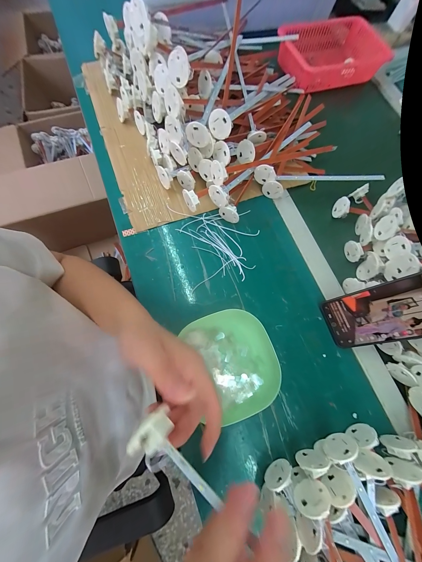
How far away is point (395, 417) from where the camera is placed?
0.967 feet

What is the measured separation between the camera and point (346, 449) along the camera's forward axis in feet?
0.781

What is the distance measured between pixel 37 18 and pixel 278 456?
1943mm

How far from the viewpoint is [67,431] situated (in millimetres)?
201

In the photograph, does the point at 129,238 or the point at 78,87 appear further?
the point at 78,87

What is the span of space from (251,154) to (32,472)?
1.520ft

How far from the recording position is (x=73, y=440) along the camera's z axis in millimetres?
203

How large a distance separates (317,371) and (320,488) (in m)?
0.134

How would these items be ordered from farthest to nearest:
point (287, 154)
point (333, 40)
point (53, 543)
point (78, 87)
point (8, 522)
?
point (333, 40)
point (78, 87)
point (287, 154)
point (53, 543)
point (8, 522)

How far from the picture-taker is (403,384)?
0.312 m

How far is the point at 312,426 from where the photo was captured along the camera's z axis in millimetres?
290

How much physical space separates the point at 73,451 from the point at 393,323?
0.404m

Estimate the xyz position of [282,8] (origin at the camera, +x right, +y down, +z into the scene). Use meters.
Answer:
(0.184, -0.703, 0.515)

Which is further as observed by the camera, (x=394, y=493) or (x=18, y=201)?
(x=18, y=201)

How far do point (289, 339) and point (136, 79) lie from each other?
560mm

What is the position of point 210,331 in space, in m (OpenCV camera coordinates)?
(-0.001, 0.080, 0.314)

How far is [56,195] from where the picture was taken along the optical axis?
2.914 ft

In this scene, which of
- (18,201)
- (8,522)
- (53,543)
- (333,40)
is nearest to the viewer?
(8,522)

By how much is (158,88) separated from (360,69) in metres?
0.519

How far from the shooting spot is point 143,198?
0.378m

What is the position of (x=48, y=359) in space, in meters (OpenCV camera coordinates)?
(-0.159, 0.077, 0.196)

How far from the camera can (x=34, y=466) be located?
0.158 m

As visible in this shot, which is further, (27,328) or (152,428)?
(27,328)
